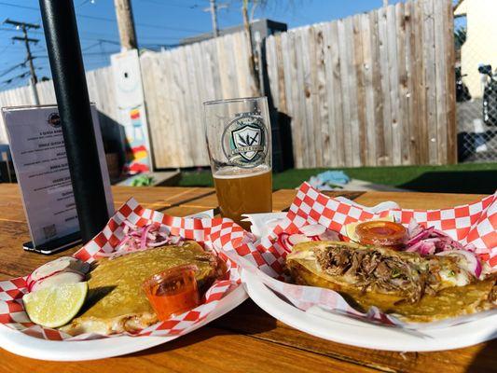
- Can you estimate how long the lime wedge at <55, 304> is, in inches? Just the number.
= 2.1
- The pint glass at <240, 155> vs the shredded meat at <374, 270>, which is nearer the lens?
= shredded meat
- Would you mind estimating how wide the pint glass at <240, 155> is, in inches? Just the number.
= 2.7
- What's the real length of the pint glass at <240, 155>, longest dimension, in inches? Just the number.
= 5.7
